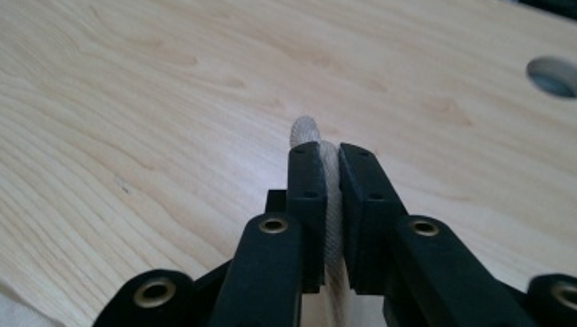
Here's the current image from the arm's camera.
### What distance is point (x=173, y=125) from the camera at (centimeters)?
Looks like 25.5 centimeters.

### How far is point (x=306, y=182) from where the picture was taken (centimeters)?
That's 8.6 centimeters.

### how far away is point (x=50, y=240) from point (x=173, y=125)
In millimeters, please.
104 millimeters

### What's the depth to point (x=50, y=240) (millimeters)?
The depth is 210 millimeters.

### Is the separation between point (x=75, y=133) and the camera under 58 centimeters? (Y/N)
Y

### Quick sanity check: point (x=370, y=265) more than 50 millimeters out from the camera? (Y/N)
Y

